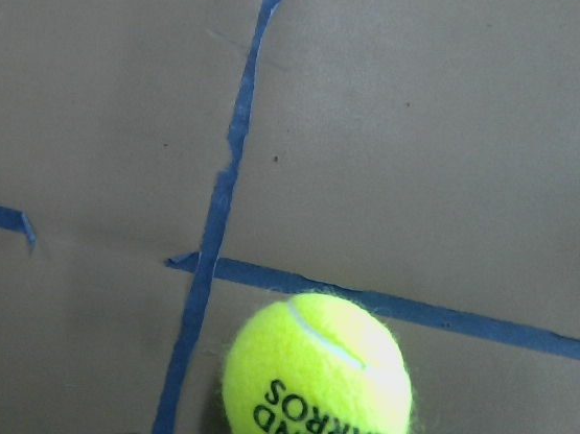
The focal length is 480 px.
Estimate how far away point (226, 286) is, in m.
0.23
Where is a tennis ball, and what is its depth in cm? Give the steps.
Location: (314, 366)
Endpoints: (225, 363), (403, 363)
Size in pixels = 403 - 225 = 178 px
Physical size ≈ 6.4 cm
Depth = focal length × physical size / size in pixels = 480 × 6.4 / 178 = 17.3 cm
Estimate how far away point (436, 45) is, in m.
0.26
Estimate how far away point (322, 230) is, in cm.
23.3
